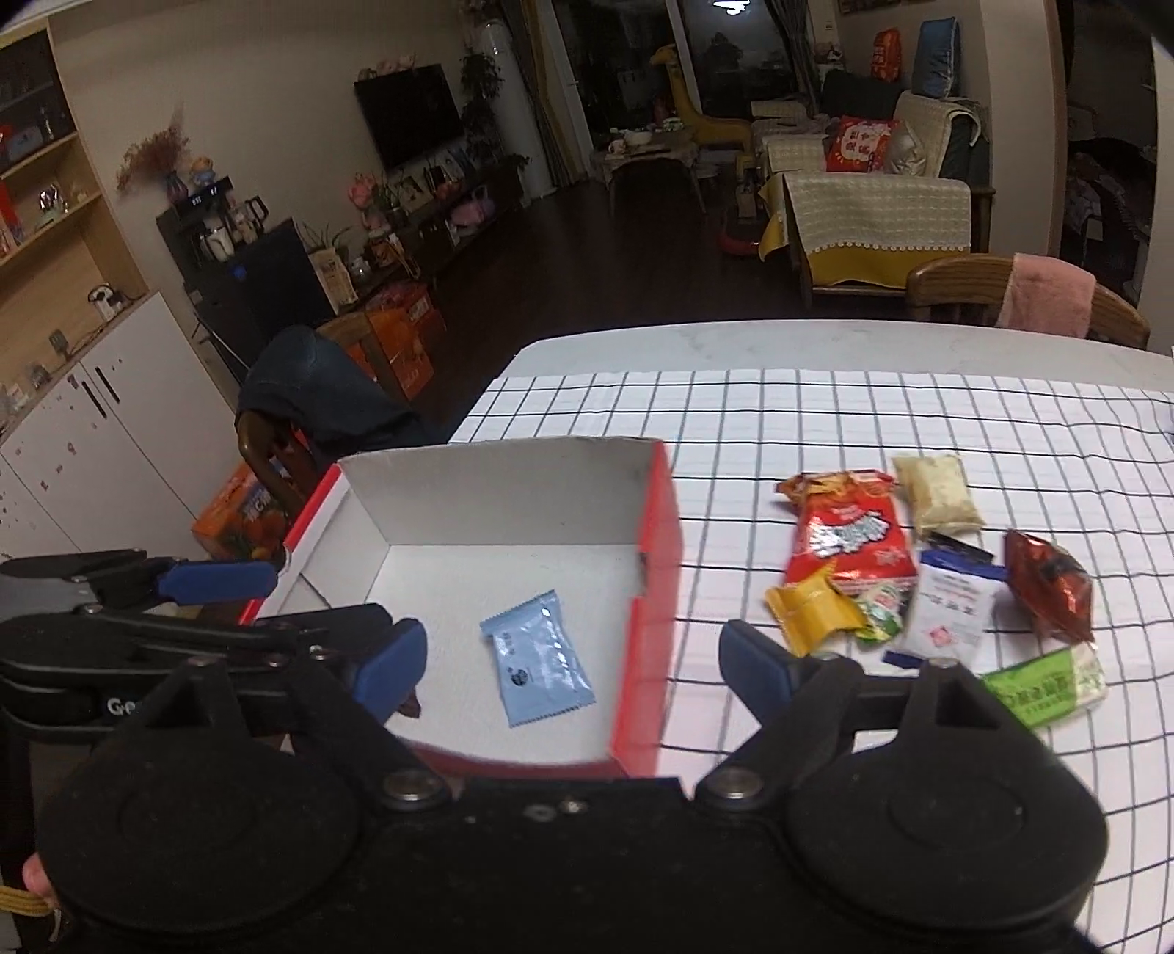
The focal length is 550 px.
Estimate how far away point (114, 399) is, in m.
1.303
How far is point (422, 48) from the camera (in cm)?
294.1
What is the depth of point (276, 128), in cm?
203.4
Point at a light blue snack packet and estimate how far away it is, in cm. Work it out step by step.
Position in the image: (540, 674)
Edge pixels: (498, 671), (572, 647)
Size in pixels = √((572 − 498)² + (671 − 647)²) = 78 px
Real size ≈ 5.5 cm
Depth = focal length × real size / size in pixels = 550 × 5.5 / 78 = 38.8 cm
